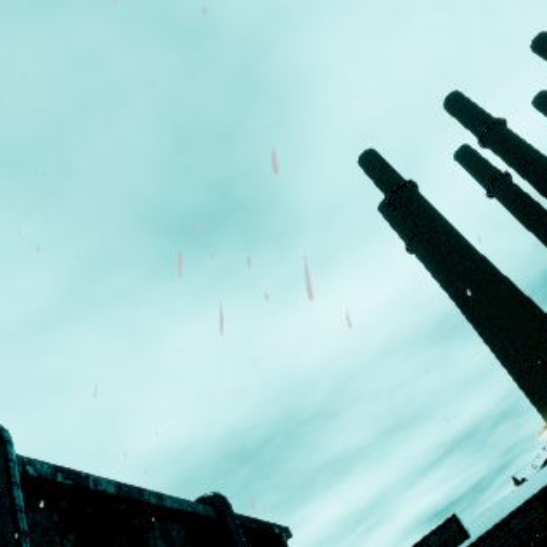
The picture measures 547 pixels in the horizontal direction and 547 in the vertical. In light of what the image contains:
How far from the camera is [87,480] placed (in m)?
25.8

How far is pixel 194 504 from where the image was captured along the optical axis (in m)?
33.3

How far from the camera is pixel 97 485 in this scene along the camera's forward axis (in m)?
26.2

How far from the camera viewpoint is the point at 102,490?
26.3 m
